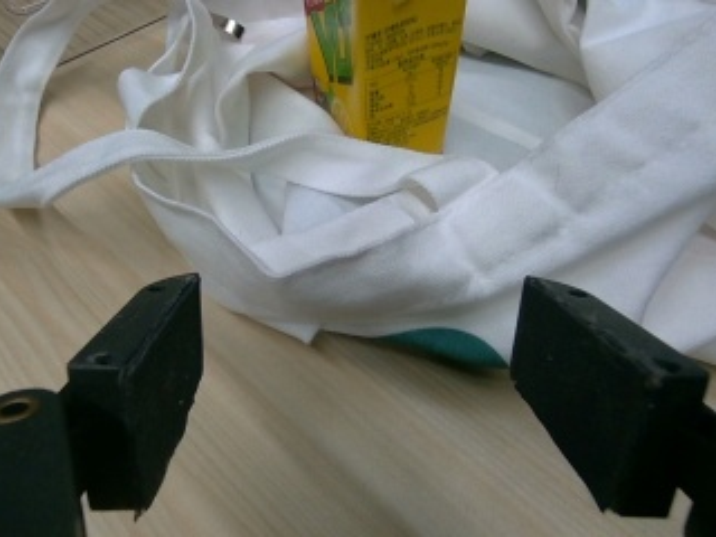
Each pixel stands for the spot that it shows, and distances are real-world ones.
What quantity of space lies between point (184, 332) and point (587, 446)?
0.07 metres

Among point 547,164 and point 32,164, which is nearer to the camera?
point 547,164

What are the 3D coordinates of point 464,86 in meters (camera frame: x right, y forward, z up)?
(0.058, 0.276, 0.101)

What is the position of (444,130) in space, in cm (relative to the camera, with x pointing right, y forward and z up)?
(3.7, 21.8, 6.1)

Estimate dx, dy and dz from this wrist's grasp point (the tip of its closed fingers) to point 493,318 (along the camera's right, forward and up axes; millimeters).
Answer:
(44, 45, -9)

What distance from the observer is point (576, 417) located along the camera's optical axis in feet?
0.27

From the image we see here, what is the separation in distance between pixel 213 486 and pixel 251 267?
0.231 feet

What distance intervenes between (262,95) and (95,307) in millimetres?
124

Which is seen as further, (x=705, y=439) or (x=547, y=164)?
(x=547, y=164)

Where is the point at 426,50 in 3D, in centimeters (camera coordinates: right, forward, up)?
(2.5, 18.3, 8.1)

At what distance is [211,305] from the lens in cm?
18.7

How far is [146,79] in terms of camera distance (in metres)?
0.19

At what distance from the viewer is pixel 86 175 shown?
0.16m

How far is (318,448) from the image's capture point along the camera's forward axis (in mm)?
158

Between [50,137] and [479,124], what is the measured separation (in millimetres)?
225

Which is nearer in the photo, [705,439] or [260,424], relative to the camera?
[705,439]

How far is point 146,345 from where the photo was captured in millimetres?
69

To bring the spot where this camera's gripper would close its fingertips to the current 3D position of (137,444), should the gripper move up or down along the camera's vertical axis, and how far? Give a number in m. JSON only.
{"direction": "down", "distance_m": 0.018}

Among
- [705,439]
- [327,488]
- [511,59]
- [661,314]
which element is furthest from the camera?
[511,59]

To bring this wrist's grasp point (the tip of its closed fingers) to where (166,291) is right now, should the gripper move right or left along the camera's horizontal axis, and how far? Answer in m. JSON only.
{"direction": "left", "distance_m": 0.033}

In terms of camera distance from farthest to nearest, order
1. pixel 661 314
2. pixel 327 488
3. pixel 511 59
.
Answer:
1. pixel 511 59
2. pixel 661 314
3. pixel 327 488

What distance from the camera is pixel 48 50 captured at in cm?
25.2

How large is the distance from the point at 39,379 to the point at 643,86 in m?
0.22

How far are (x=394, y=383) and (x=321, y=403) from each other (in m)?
0.03

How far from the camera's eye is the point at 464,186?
0.16 metres

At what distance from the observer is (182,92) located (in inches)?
7.55

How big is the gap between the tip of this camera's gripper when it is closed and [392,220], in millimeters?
50
